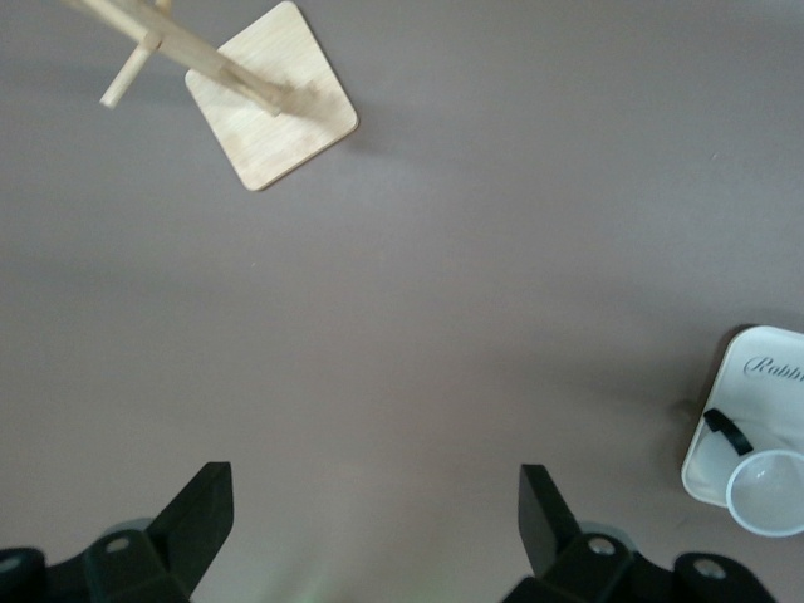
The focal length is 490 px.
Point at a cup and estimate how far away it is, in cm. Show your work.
Location: (749, 489)
Opposite edges: (751, 423), (751, 532)
Span in pixels = 532 - 423 = 109 px
True span: about 11.9 cm
Distance = focal length * true span / span in pixels = 490 * 11.9 / 109 = 53.5 cm
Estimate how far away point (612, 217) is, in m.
0.551
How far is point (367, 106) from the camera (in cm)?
56.6
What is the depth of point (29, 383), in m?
0.694
